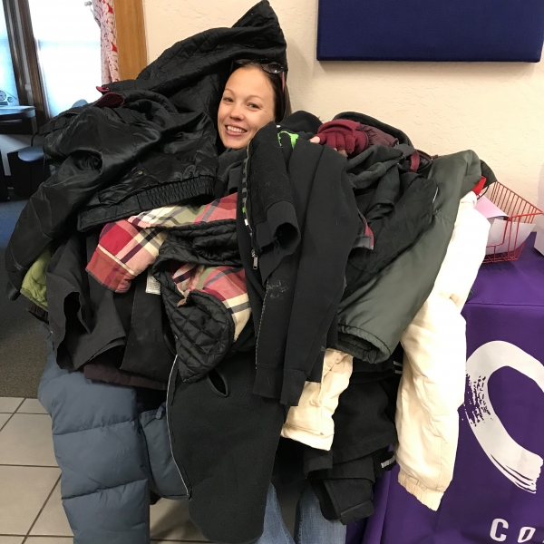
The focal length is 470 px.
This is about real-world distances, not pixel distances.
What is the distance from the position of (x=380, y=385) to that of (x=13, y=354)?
168cm

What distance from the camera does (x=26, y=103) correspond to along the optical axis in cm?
418

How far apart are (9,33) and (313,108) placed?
389cm

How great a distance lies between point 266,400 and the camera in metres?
0.76

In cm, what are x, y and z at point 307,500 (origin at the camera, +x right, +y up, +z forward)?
(7, -47, 96)

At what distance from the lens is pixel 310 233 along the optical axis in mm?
709

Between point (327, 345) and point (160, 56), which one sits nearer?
point (327, 345)

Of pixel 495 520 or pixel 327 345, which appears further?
pixel 495 520

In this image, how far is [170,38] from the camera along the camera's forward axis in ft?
4.11

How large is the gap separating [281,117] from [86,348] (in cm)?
72

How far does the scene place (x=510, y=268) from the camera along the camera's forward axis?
3.55ft

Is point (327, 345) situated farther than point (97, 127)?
No

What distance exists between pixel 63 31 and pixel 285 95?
3.62m

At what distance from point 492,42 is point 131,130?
0.89 meters

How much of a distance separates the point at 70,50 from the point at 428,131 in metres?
3.73

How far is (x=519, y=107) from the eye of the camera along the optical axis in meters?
1.24

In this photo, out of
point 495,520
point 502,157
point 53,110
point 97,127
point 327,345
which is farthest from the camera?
point 53,110

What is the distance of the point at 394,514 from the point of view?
1.09 m

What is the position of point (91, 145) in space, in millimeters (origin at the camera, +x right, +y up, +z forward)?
(-333, 233, 872)

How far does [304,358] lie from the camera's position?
70 cm

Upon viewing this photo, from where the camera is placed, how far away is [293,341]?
0.69 meters

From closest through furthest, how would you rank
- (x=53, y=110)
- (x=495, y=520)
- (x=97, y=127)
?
(x=97, y=127), (x=495, y=520), (x=53, y=110)

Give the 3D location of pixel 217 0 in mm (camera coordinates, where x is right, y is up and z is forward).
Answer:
(-140, 694, 1209)
